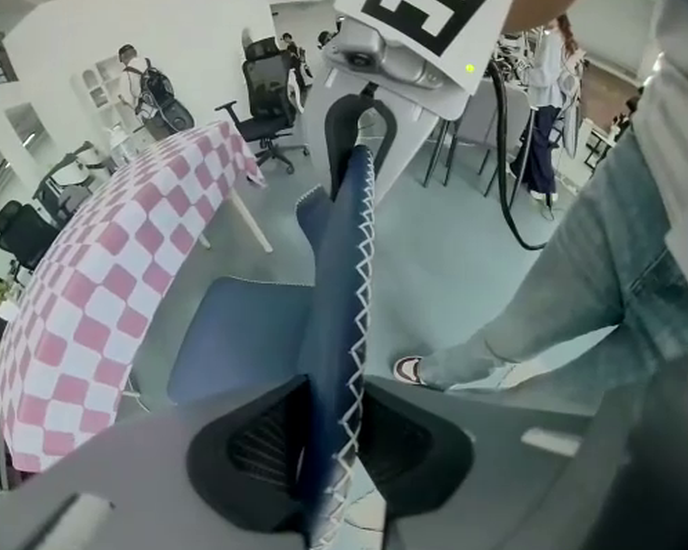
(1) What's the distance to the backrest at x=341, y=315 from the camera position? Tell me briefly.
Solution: The scene depth at the backrest at x=341, y=315 is 0.10 meters.
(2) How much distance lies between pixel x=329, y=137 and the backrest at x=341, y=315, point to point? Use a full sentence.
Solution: The distance separating pixel x=329, y=137 and the backrest at x=341, y=315 is roughly 0.14 meters.
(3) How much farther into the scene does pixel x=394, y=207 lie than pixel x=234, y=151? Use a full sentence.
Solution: From the camera, pixel x=394, y=207 is more distant than pixel x=234, y=151 by 0.67 meters.
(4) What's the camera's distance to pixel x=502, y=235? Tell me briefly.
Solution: The range from the camera to pixel x=502, y=235 is 1.21 meters.
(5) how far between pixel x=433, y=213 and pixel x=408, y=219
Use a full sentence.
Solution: Measured in 3D, the distance from pixel x=433, y=213 to pixel x=408, y=219 is 0.19 meters.
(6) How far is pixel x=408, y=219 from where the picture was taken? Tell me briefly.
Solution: From the lens, pixel x=408, y=219 is about 1.31 meters away.
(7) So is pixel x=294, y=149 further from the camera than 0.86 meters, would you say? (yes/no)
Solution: yes
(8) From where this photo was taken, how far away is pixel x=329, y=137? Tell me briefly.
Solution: Measured from the camera, pixel x=329, y=137 is 0.15 meters away.
